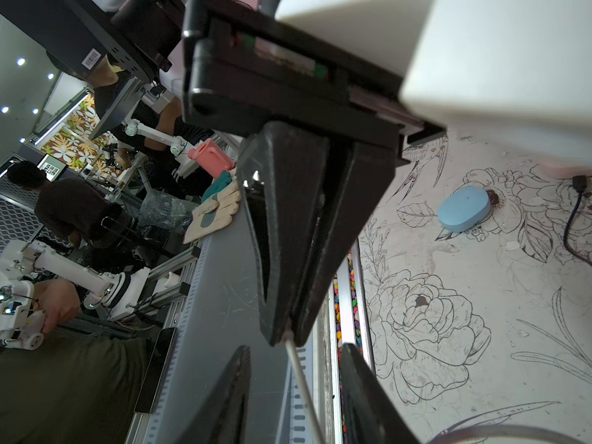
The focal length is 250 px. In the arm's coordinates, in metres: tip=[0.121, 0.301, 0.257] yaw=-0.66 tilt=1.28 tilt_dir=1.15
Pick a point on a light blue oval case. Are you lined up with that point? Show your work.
Light blue oval case: pixel (464, 207)
Spot straight below the gripper: (454, 423)
Gap right in the picture: about 0.093 m
Gap up in the picture: about 0.192 m
Picture right, in the arm's axes = (cos(yaw), sin(yaw)) = (cos(-0.66), sin(-0.66)) = (0.790, -0.613)
Picture up, in the arm's axes = (-sin(yaw), cos(yaw)) = (0.613, 0.790)
Move = gap right * picture right + gap up * picture up = 0.093 * (0.790, -0.613) + 0.192 * (0.613, 0.790) = (0.191, 0.095) m
Target = tip + move = (0.121, 0.301) + (0.191, 0.095) = (0.312, 0.396) m
Length of the move = sqrt(0.191^2 + 0.095^2) = 0.213 m
Lined up (within 0.02 m)? 0.213 >= 0.02, so no
